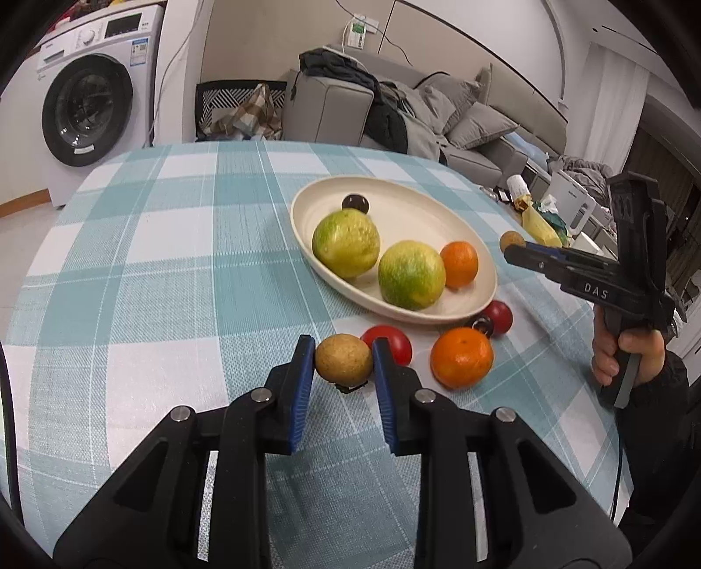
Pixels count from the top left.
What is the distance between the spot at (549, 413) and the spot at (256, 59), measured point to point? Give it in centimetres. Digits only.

172.6

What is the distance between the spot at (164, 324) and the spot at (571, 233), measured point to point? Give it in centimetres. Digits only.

108.3

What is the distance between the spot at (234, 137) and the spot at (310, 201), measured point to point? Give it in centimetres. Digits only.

132.1

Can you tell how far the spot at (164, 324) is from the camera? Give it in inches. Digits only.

5.5

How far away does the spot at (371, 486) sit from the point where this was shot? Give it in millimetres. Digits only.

105

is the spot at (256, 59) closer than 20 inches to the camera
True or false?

false

